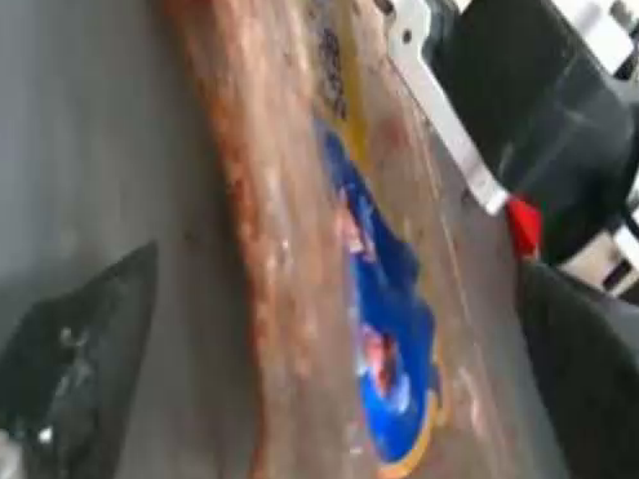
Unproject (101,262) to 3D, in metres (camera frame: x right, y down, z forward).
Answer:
(-0.044, 0.003, 0.123)

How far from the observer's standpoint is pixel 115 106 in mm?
140

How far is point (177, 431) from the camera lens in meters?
0.12

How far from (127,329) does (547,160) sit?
0.09 metres

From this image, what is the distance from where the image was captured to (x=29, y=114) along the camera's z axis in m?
0.12

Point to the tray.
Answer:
[340, 346]

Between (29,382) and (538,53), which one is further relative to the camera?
(538,53)

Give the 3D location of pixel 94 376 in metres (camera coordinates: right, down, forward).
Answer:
(-0.037, 0.017, 0.100)

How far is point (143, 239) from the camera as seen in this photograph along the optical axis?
134 mm

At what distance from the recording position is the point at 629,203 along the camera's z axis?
13.4cm

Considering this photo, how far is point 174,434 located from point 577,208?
0.09m

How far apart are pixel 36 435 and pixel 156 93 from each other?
85 mm

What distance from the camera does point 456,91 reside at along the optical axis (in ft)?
0.46

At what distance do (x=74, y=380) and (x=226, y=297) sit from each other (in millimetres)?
61

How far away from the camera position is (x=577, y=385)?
0.12 meters

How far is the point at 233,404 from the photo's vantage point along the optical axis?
0.14 m

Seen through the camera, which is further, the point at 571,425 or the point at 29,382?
the point at 571,425

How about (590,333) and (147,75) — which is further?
(147,75)
